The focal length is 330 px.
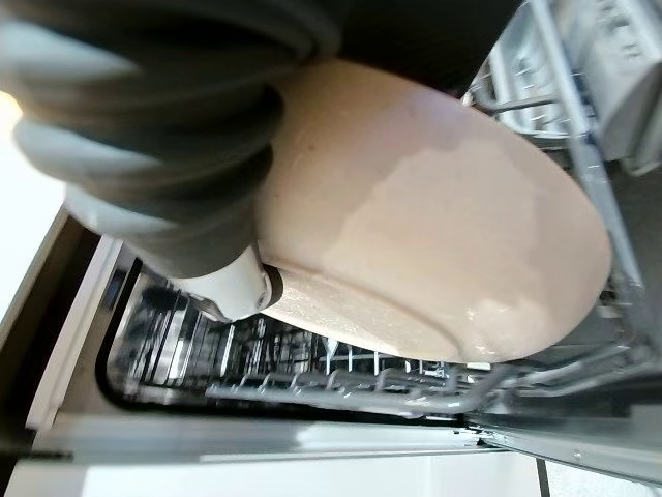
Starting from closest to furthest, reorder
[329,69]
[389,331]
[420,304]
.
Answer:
[329,69]
[420,304]
[389,331]

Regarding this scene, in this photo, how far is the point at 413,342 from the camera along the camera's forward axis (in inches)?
5.05

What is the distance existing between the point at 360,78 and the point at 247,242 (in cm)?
4.5

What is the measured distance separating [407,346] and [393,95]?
0.323 ft

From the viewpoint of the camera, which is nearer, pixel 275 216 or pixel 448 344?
pixel 275 216

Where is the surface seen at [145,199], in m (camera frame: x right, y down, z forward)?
(-0.030, -0.012, 0.058)

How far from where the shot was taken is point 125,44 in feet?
0.134

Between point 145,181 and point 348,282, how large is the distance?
0.055m

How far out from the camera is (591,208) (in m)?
0.085

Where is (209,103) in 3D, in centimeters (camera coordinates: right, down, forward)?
(-1.6, -2.4, 4.9)

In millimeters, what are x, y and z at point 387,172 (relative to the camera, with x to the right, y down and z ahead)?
(16, -21, 74)

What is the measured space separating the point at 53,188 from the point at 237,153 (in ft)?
0.536

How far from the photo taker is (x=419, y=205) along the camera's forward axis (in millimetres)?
76

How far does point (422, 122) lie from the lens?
0.234ft

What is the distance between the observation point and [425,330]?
0.365 ft

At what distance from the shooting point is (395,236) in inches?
3.17

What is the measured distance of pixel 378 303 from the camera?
10.0cm

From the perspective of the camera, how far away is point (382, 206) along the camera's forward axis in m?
0.077

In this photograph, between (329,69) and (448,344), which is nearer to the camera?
(329,69)

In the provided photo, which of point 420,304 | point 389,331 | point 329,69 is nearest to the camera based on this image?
point 329,69

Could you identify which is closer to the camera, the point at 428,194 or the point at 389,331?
the point at 428,194

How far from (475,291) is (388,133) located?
0.159 ft
